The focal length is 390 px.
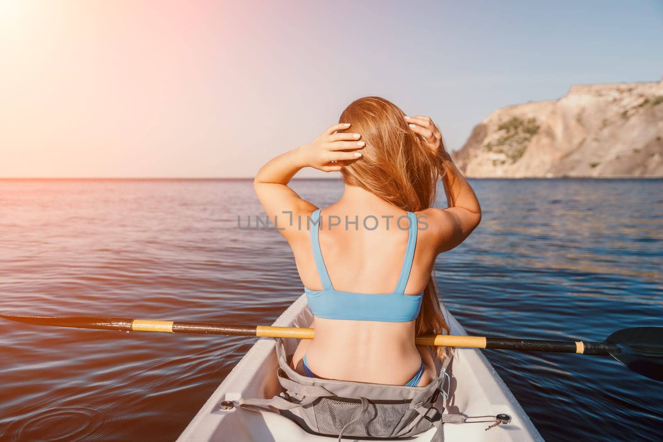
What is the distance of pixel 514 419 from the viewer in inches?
84.5

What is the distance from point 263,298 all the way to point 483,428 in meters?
5.52

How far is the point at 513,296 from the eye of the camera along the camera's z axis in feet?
24.5

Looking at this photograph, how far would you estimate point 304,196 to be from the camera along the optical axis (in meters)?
42.2

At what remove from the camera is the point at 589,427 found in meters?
3.57

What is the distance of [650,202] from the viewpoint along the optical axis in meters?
26.9

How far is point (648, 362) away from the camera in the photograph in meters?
3.07

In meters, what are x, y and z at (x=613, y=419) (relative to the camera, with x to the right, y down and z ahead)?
(2.64, 1.86, 3.68)

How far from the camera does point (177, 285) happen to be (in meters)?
7.96

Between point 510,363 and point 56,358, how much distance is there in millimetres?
5448

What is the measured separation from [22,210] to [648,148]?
85151 millimetres

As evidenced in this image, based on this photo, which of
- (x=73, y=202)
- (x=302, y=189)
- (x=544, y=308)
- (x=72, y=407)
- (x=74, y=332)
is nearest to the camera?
(x=72, y=407)

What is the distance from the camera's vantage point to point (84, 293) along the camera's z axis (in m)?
7.36

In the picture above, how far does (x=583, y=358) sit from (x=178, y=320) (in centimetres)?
569

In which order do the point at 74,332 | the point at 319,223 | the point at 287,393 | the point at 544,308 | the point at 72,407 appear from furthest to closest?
the point at 544,308, the point at 74,332, the point at 72,407, the point at 287,393, the point at 319,223

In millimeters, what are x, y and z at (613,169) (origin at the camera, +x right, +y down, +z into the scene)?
(50878, -9271, 70938)

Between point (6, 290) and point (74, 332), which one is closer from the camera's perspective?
point (74, 332)

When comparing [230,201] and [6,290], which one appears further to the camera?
[230,201]

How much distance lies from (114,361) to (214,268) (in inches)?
200

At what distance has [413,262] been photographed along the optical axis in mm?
1857

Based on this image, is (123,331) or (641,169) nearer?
(123,331)

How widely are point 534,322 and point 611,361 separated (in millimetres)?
1319

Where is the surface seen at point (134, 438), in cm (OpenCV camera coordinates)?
(-161, 178, 321)
